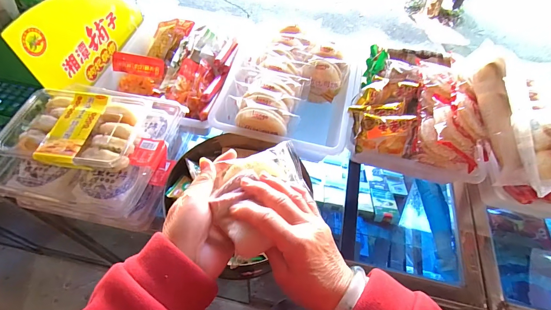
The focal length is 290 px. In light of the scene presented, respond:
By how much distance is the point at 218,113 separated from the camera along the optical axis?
0.53 m

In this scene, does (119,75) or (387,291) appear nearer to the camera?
(387,291)

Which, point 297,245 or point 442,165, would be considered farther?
point 442,165

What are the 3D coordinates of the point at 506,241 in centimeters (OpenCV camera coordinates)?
(52.2, 19.6, 66.0)

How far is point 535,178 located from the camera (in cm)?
39.3

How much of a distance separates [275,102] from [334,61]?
185mm

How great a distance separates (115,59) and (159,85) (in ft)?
0.32

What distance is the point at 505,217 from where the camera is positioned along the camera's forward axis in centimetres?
66.6

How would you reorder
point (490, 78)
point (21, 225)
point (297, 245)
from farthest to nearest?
point (21, 225), point (490, 78), point (297, 245)

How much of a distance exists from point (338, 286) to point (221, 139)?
35.4 centimetres

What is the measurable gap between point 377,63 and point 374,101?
13.1cm

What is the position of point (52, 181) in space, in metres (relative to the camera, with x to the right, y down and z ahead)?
(-0.315, 0.037, 0.413)

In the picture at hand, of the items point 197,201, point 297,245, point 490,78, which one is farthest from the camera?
point 490,78

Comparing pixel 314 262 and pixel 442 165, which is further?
pixel 442 165

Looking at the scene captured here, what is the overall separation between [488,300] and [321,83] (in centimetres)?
46.8

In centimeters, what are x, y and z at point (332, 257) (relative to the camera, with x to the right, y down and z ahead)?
(5.3, 9.5, 27.2)

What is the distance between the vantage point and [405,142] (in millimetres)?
509

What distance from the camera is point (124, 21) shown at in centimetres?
64.3

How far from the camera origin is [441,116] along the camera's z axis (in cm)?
46.8

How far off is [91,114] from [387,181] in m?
0.67

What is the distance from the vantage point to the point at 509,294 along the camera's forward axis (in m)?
0.69

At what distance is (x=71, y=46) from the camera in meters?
0.52

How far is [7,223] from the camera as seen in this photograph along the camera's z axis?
116.6 centimetres
